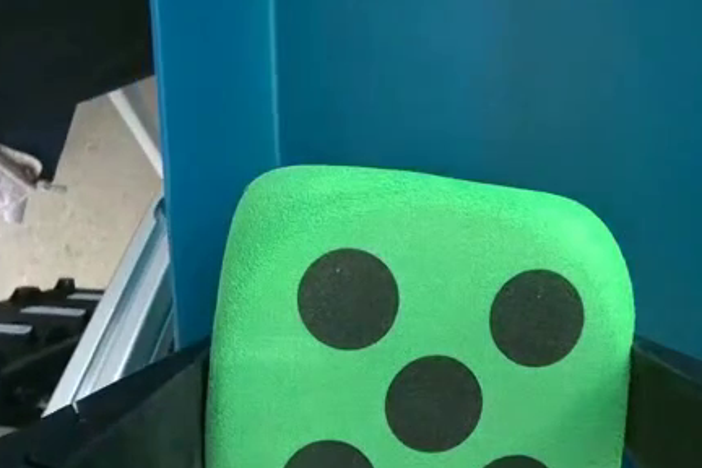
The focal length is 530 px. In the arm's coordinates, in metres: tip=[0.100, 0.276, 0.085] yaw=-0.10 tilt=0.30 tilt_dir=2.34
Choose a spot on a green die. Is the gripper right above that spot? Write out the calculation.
Green die: pixel (416, 407)
Spot straight below the gripper: (427, 363)
Gap right in the image ≈ 0.001 m
Gap up in the image ≈ -0.001 m
Image right, in the arm's axes = (cos(yaw), sin(yaw)) = (cos(-0.10), sin(-0.10)) = (0.995, -0.100)
Image up, in the arm's axes = (-sin(yaw), cos(yaw)) = (0.100, 0.995)
Move = gap right × image right + gap up × image up = 0.001 × (0.995, -0.100) + (-0.001) × (0.100, 0.995) = (0.001, -0.001) m
Target = tip + move = (0.100, 0.276) + (0.001, -0.001) = (0.101, 0.275) m
Distance to move = √(0.001² + (-0.001)²) = 0.001 m
Lined up (within 0.02 m)? 0.001 < 0.02, so yes
